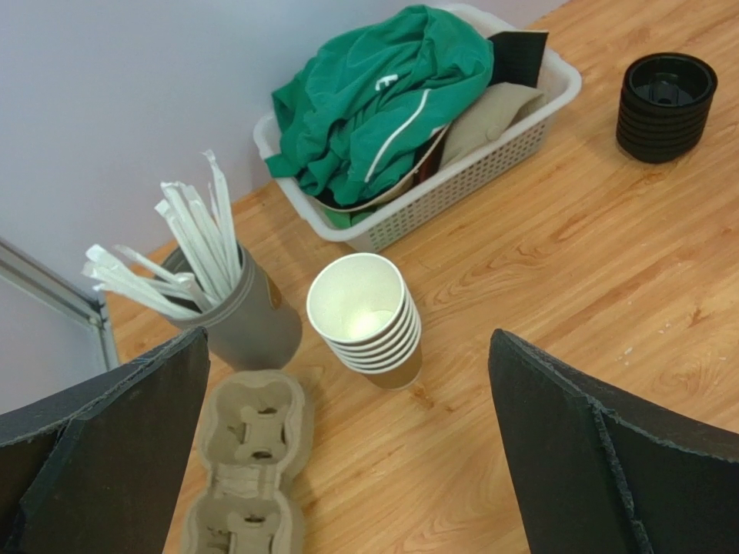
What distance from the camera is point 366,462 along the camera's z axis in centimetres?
51.3

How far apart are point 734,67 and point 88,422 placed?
2.687 ft

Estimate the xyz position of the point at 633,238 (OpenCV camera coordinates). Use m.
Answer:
(0.294, -0.043, 0.566)

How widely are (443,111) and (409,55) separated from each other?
0.07 meters

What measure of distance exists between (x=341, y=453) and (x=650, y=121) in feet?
1.61

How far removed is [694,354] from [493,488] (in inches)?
9.20

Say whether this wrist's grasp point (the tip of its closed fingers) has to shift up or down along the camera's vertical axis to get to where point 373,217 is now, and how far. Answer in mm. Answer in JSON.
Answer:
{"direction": "up", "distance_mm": 84}

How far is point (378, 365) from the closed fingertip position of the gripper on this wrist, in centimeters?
31.1

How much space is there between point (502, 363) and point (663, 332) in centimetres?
45.0

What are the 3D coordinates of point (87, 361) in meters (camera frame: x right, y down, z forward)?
(-0.411, 0.123, 0.707)

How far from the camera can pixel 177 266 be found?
53.2cm

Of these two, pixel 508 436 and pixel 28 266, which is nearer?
pixel 508 436

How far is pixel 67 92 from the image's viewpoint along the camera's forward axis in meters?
0.55

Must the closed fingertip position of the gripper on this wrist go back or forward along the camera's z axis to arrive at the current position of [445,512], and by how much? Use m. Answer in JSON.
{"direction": "forward", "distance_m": 0.322}

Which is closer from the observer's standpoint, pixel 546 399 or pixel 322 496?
pixel 546 399

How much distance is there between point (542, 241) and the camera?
594 millimetres

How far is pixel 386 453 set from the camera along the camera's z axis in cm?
51.3

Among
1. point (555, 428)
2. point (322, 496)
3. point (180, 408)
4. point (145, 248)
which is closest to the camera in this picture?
point (555, 428)

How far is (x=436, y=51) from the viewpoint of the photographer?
51.2cm

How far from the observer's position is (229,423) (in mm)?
506

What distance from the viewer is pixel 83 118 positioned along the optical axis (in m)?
0.58

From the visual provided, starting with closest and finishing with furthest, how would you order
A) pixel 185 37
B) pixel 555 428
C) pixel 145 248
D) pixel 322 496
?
pixel 555 428 → pixel 322 496 → pixel 185 37 → pixel 145 248

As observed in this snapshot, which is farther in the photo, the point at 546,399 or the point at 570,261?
the point at 570,261

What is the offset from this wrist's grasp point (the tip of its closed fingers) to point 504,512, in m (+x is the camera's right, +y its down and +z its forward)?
(0.130, 0.196, 0.311)

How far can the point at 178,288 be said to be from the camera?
1.697ft

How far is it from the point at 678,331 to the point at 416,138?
32.7cm

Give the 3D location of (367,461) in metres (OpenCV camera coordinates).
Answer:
(-0.002, 0.190, 0.514)
